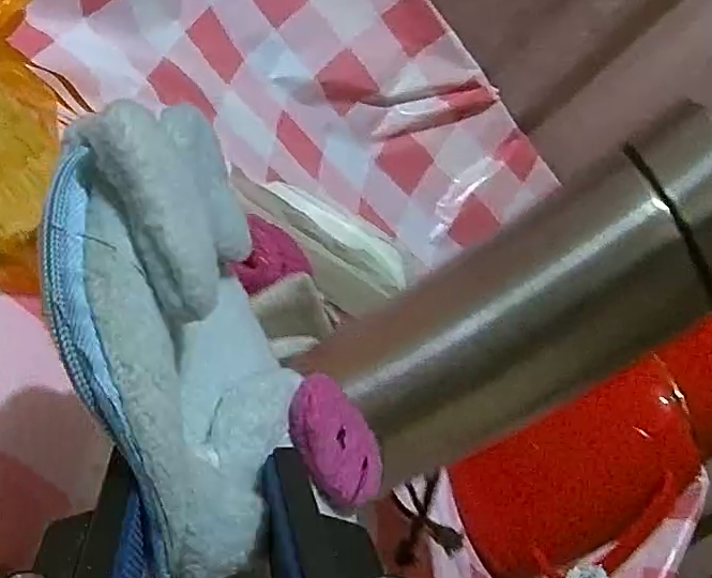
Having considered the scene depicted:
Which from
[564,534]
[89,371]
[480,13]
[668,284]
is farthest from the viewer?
[480,13]

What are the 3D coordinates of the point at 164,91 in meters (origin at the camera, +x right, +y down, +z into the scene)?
(-0.121, -0.130, 0.403)

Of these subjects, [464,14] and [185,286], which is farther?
[464,14]

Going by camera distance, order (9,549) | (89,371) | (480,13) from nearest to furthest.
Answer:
(89,371) < (9,549) < (480,13)

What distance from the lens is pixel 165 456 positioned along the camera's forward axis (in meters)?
0.093

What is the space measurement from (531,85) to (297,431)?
27.63 inches

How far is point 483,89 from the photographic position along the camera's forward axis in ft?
2.340

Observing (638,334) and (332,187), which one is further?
(332,187)

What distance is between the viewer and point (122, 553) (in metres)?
0.080

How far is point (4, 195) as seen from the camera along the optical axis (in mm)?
214

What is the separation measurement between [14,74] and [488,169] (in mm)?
580

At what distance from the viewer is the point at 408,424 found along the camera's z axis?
8.44 inches

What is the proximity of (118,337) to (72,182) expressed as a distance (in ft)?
0.085

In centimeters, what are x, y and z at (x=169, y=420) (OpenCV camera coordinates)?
(-2.7, 2.0, 9.4)

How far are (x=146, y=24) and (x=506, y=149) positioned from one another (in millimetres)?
454

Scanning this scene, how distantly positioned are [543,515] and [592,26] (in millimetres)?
535

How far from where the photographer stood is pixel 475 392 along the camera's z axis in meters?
0.207

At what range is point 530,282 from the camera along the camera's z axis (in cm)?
19.8

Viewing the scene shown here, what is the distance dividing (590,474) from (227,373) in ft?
1.162

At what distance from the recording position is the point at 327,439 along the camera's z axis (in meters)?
0.126

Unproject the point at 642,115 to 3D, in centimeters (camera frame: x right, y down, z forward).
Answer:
(35.8, -20.5, 73.3)

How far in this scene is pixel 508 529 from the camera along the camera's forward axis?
0.422m

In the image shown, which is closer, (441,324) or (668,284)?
(668,284)
